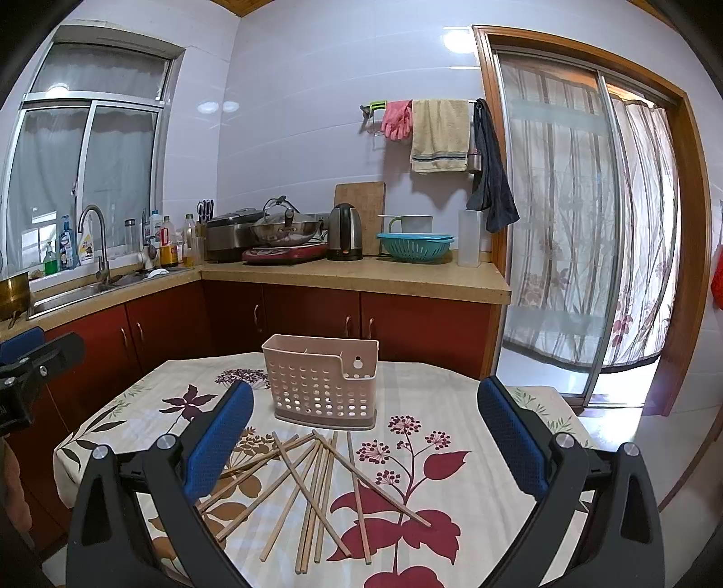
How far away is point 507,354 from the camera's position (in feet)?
4.540

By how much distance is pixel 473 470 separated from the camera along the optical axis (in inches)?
13.03

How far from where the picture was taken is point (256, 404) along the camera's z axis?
494 millimetres

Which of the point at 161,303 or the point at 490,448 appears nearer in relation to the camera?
the point at 490,448

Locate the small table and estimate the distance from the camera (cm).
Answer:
[553, 408], 44.0 cm

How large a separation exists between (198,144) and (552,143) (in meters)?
2.111

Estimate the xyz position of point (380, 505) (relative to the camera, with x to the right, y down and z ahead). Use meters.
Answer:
(0.020, 0.257, 0.287)

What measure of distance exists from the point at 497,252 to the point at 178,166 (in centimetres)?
182.8

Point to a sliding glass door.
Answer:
(588,226)

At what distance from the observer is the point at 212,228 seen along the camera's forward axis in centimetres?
112.1

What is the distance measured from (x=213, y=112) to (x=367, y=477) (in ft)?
7.086

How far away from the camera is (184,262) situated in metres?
1.162

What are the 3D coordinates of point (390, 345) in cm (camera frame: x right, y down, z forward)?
(7.5, 11.7, 78.9)

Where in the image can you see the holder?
(323, 382)

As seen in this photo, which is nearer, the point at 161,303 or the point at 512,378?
the point at 161,303

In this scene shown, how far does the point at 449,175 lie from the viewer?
1.095m

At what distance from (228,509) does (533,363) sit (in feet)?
5.105

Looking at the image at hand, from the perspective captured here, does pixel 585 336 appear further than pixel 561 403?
Yes

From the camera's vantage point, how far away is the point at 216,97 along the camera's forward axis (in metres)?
1.342

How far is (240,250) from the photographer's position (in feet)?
3.818
